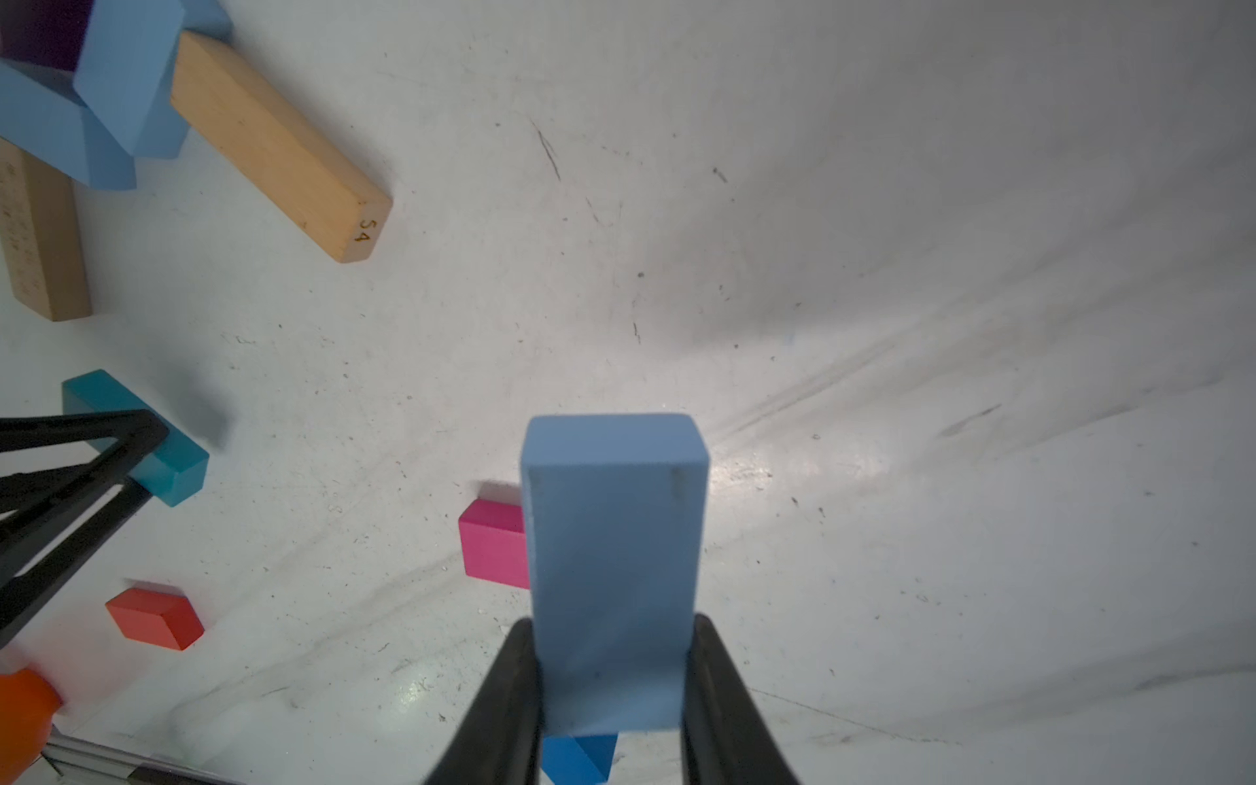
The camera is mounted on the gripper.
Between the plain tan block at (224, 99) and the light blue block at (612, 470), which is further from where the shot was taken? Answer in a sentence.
That would be the plain tan block.
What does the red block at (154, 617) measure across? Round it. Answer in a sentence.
I'd say 3 centimeters.
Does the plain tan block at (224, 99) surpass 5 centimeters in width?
Nope.
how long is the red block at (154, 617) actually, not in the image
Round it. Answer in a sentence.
I'd guess 7 centimeters.
